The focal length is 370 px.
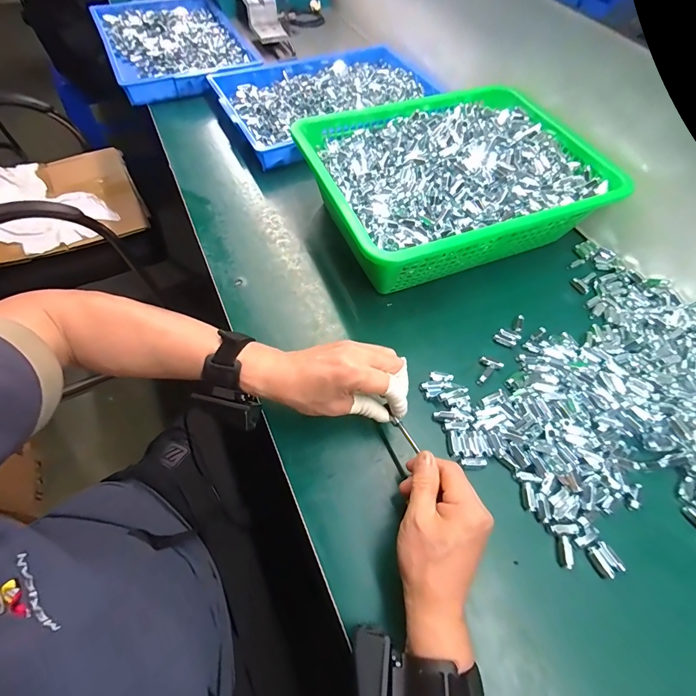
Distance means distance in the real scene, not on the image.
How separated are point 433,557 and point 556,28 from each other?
72.5 centimetres

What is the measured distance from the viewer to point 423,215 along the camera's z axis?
481 millimetres

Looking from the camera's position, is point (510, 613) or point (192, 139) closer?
point (510, 613)

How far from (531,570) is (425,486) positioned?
140 millimetres

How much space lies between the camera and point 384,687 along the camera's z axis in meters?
0.271

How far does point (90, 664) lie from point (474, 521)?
28.0 centimetres

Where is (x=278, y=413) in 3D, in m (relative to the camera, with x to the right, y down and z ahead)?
(-0.077, 0.073, 0.406)

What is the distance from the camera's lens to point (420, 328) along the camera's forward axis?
48.8 centimetres

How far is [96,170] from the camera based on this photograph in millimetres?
1069

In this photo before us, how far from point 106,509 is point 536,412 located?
1.726ft

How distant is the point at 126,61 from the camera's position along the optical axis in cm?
81.9

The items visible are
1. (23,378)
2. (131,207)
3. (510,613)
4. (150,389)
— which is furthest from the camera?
(150,389)

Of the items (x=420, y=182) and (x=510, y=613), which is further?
(x=420, y=182)

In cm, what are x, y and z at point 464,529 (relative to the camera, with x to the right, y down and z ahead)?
(9.4, 14.5, 29.3)

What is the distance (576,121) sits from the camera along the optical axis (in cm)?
56.4

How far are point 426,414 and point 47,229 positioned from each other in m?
1.079

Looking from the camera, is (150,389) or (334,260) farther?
(150,389)

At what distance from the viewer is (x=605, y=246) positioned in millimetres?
562

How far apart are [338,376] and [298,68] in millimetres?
771

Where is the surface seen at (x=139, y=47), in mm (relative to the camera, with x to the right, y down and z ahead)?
(-470, -676, 823)

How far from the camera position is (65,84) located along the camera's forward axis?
1299 mm

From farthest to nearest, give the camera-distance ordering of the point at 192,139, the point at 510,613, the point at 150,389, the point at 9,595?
the point at 150,389 > the point at 192,139 > the point at 510,613 > the point at 9,595

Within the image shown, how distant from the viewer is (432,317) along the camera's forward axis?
0.497 m
